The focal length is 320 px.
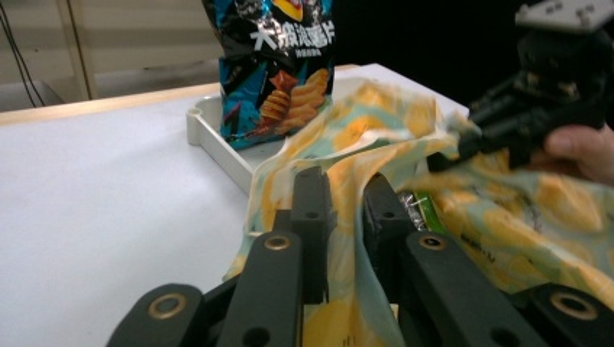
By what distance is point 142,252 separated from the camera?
0.223 meters

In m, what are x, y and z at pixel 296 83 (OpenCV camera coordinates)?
(-0.011, -0.089, 0.307)

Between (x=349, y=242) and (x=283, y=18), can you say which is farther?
(x=283, y=18)

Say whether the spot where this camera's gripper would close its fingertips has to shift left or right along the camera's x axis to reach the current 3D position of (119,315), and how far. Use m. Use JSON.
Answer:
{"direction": "left", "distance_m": 0.122}

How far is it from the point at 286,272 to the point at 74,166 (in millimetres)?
295

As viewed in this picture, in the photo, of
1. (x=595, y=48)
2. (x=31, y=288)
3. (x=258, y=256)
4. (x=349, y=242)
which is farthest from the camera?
(x=595, y=48)

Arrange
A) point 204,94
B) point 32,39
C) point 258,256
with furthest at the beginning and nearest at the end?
point 32,39, point 204,94, point 258,256

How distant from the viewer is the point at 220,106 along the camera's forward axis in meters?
0.353

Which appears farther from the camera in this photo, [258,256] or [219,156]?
[219,156]

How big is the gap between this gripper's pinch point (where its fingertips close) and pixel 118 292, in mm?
168

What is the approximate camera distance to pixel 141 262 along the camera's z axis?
0.217 metres

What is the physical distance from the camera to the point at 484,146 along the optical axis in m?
0.231

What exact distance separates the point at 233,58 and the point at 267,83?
1.54 inches

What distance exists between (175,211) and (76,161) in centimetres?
11.0

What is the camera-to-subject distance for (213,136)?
0.975 ft

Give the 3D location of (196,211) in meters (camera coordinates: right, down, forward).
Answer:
(-0.093, 0.032, 0.264)

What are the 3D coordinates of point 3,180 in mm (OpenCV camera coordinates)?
(-241, 5, 248)

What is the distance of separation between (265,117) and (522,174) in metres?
0.221

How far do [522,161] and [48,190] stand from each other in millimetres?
366

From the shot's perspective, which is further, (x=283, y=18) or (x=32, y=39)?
(x=32, y=39)

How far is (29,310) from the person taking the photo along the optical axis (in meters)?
0.180

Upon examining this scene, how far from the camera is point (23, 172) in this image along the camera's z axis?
0.257 m

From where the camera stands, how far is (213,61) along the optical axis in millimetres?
1753

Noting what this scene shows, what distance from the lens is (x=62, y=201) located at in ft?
0.798

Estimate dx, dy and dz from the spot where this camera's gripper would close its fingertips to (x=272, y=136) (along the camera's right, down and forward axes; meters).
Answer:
(-0.047, -0.048, 0.229)

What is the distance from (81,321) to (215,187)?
140 millimetres

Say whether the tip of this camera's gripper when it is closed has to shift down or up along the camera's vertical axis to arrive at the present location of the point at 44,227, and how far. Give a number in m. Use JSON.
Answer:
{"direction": "down", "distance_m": 0.031}
